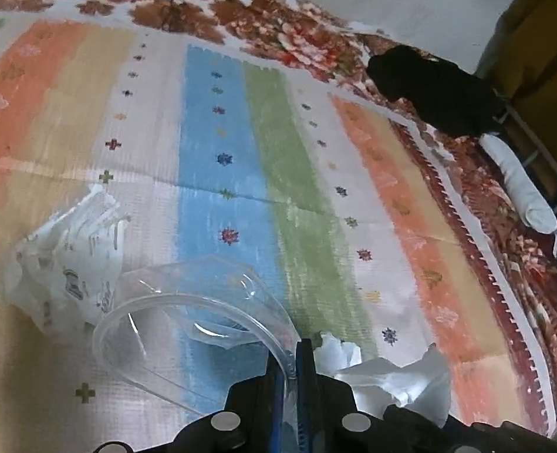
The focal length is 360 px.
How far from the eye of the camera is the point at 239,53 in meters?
0.714

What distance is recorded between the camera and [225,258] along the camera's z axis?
1.224 feet

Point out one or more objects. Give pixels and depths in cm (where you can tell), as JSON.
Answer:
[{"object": "clear plastic container", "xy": [190, 312]}, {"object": "crumpled printed wrapper", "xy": [67, 259], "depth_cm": 23.9}, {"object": "striped mat", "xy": [225, 160], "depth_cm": 46.7}]

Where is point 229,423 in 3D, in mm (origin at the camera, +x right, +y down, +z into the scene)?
(-12, 45, 74)

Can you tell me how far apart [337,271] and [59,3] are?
76.8cm

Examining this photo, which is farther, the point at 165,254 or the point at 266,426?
the point at 165,254

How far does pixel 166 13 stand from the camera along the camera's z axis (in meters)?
0.683

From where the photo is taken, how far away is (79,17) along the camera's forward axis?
0.548 m

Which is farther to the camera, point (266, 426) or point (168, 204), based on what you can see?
point (168, 204)

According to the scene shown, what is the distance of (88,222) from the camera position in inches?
10.23

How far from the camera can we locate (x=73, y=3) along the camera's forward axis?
570 mm

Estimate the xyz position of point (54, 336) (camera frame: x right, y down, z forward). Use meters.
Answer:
(-0.183, 0.084, 0.242)

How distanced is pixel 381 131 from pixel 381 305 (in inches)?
19.61

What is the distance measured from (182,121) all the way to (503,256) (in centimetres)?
70.3

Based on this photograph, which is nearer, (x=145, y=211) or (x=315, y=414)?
(x=315, y=414)

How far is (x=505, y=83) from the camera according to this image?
1080mm

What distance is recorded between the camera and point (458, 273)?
22.28 inches

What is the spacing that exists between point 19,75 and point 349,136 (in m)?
0.600
